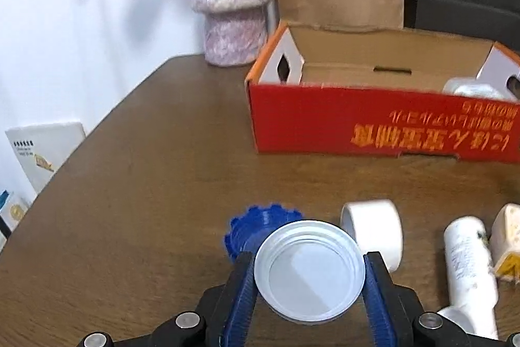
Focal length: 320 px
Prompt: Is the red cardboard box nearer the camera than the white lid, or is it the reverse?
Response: the white lid

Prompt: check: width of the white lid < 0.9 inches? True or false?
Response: false

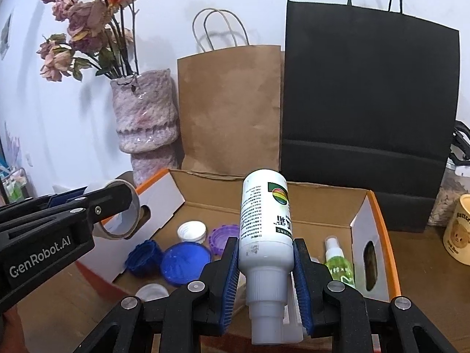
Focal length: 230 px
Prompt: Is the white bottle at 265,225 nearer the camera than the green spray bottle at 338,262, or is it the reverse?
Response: the white bottle

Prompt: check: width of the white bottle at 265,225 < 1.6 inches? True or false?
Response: true

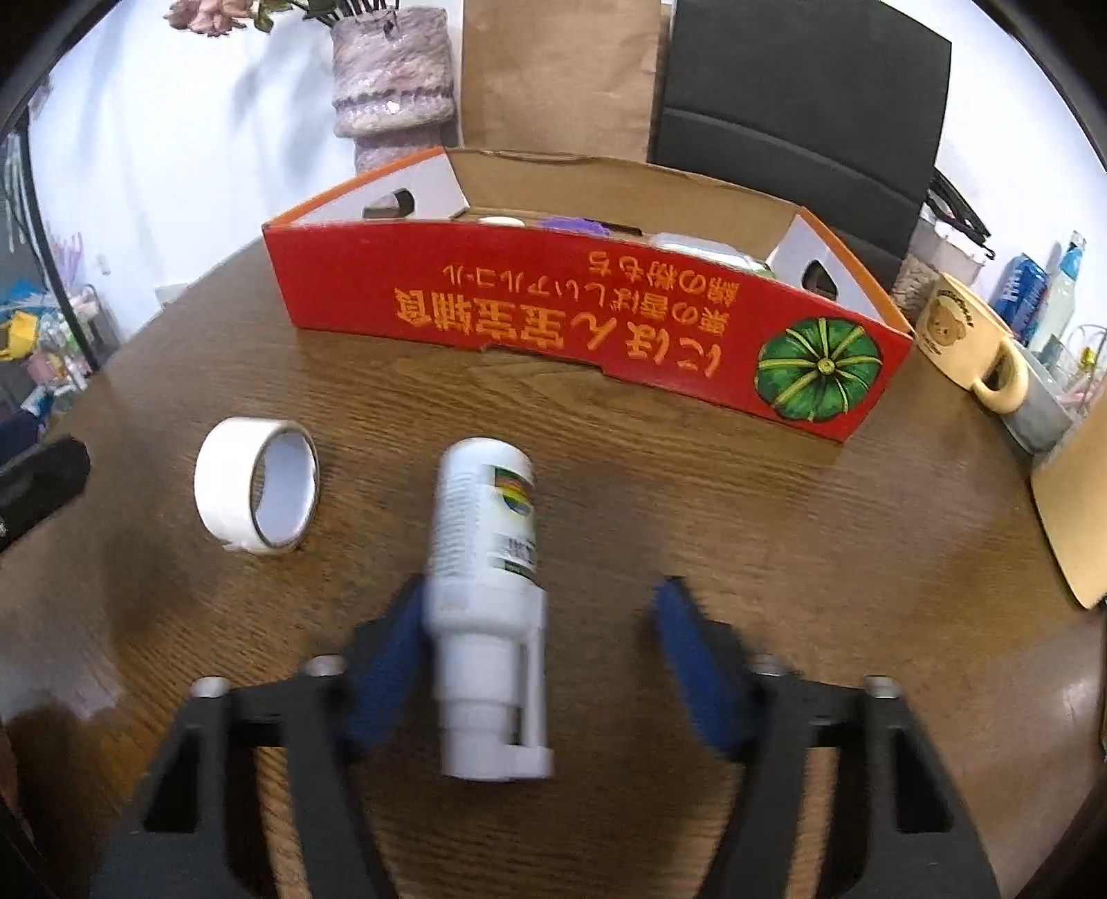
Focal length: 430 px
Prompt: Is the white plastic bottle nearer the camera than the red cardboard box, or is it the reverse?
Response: the white plastic bottle

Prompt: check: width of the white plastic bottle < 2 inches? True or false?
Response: true

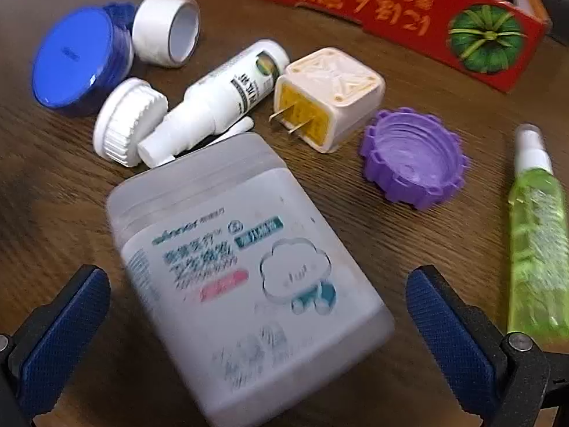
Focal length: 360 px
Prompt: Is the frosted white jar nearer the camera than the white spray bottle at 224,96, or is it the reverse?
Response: the frosted white jar

